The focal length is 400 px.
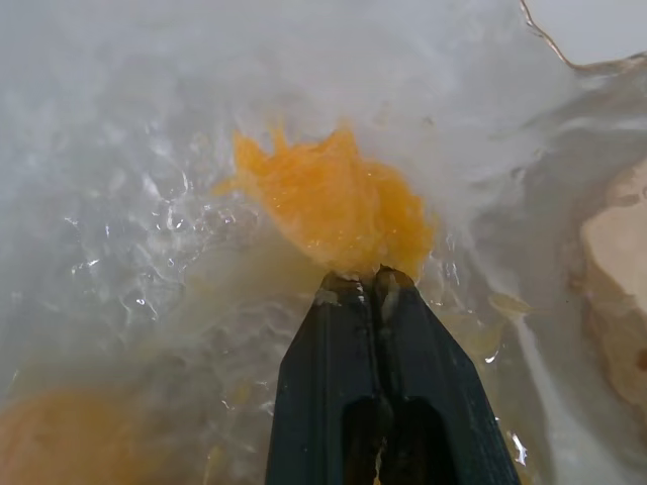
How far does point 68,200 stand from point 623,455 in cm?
15.6

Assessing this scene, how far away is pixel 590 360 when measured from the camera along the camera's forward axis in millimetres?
96

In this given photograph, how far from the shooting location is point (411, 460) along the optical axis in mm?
61

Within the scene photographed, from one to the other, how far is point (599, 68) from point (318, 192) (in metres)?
0.112

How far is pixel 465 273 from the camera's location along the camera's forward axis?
0.108 metres

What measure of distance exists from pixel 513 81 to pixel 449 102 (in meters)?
0.024

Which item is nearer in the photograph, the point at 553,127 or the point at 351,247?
the point at 351,247

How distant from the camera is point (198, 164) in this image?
0.380ft

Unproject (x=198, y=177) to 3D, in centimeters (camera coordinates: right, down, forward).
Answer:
(-3.5, -2.0, 11.4)

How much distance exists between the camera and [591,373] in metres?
0.095

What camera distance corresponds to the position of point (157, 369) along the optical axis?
99mm

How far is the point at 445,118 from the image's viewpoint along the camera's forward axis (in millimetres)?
121

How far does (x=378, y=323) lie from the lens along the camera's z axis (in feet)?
0.242

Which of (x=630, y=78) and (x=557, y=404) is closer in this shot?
(x=557, y=404)

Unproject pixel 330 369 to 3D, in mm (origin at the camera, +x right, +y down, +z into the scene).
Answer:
(1, 20, 63)

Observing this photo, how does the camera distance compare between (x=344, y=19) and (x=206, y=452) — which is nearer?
(x=206, y=452)

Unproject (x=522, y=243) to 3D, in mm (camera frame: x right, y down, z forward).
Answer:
(55, -1, 107)

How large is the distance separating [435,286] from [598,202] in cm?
4.8

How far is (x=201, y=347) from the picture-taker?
0.336 feet

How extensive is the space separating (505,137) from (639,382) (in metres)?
0.073

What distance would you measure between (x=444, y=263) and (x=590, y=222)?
0.126 feet
